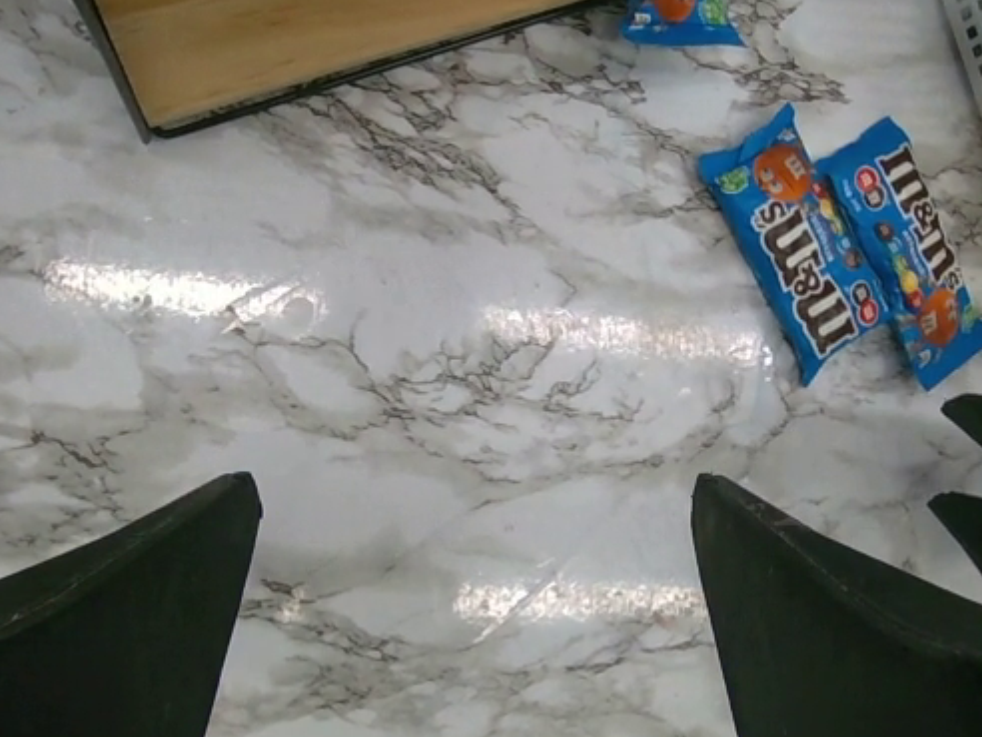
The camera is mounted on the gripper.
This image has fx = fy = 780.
would sliding the blue packet at <815, 278> to the right take it further from the gripper? Yes or no?
Yes.
Moving forward 50 cm, would the gripper's fingertips stop short of the blue packet at <815, 278>? Yes or no?
No.
